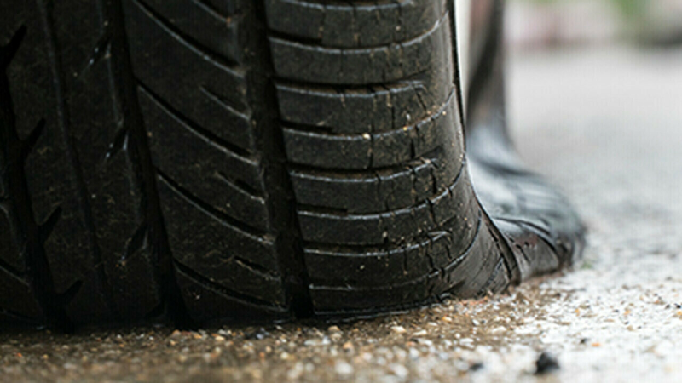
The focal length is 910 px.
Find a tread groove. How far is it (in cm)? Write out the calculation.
Location: (211, 209)
Opposite edges: (156, 172), (263, 238)
Span in pixels = sqrt((263 - 156)**2 + (238 - 172)**2) = 126 px
Actual span ~ 3.9 cm
Distance = focal length * actual span / span in pixels = 910 * 3.9 / 126 = 28.2 cm
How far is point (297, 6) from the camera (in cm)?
26.6
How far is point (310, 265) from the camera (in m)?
0.290
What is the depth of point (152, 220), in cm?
28.4
